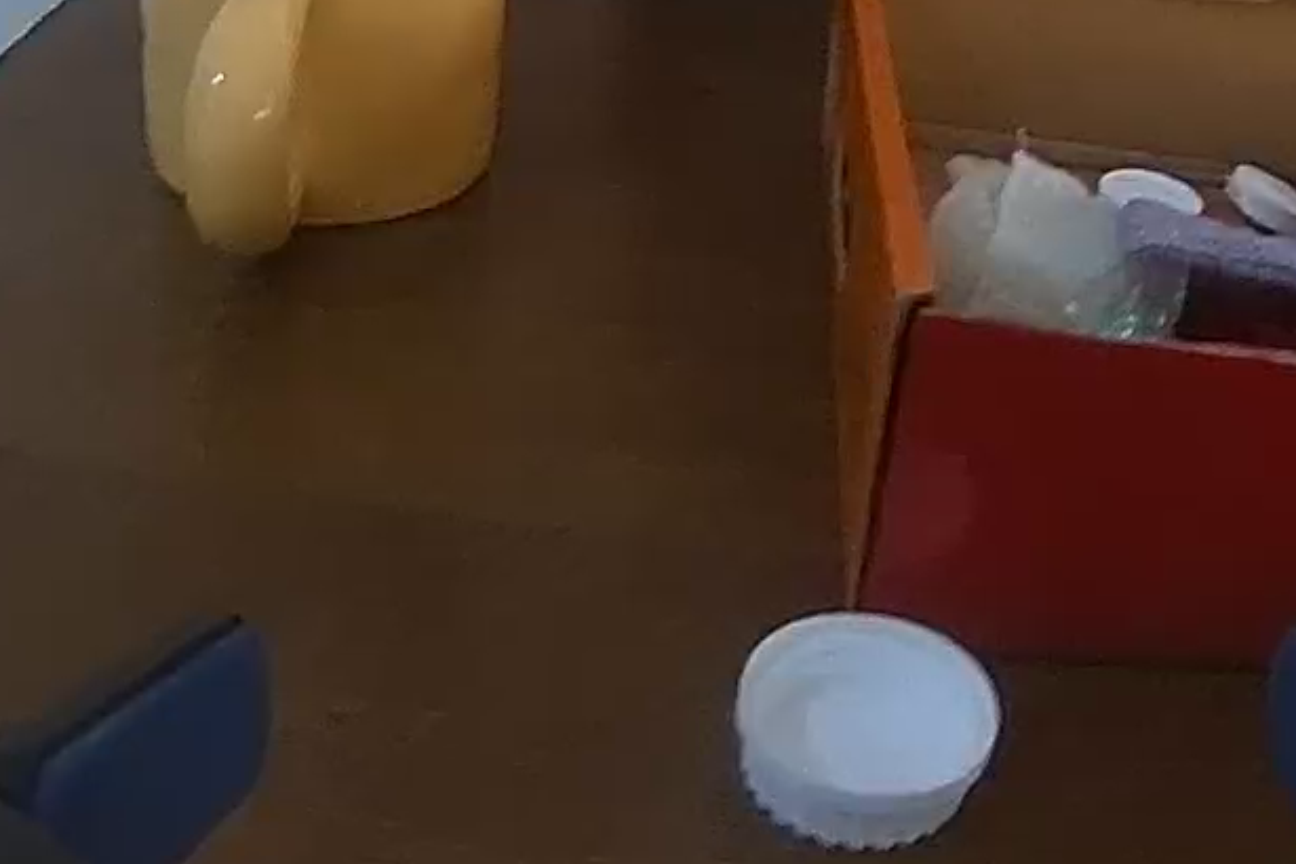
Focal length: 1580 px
Regardless of apparent size in the photo, which is smaller, the yellow mug or the white cap located at 869,730? Answer: white cap
quick one: does the yellow mug move right or left to get to the white cap located at 869,730? Answer: right
Quick one: in the image, is the white cap located at 869,730 down or up from the yellow mug? Answer: down
Would you say the white cap located at 869,730 is closer to the viewer than the yellow mug, or farther from the viewer? Answer: closer
